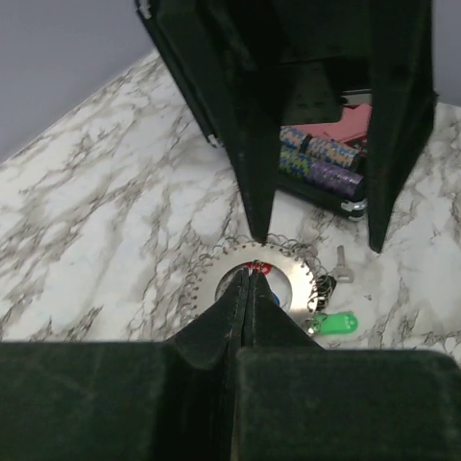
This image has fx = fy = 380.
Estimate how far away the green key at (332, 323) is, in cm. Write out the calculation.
Physical span: about 4.8 cm
Opposite edges: (312, 324), (357, 322)
Span in pixels = sqrt((357 - 312)^2 + (324 - 322)^2) = 45 px
Distance from the camera = focal length * physical span / span in pixels = 380 * 4.8 / 45 = 40.5 cm
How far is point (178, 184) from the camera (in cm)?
54.3
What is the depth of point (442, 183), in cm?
51.9
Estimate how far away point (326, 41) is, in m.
0.168
